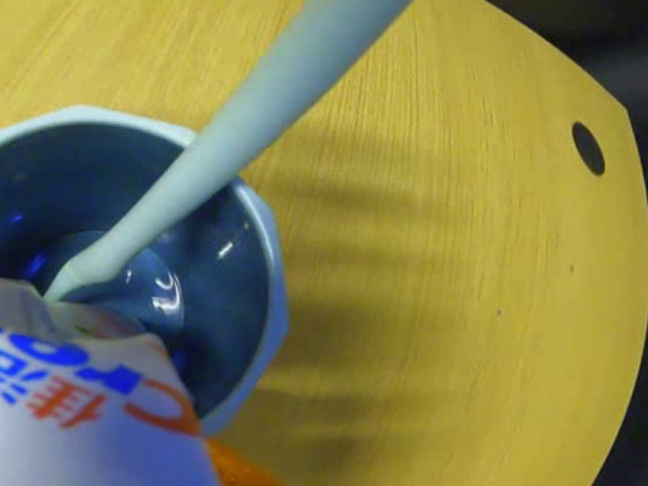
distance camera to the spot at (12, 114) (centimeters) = 17.4
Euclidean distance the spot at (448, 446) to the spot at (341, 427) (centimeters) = 7.1
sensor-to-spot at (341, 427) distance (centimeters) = 19.7
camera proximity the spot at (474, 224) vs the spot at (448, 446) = spot at (448, 446)
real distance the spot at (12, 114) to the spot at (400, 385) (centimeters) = 23.8
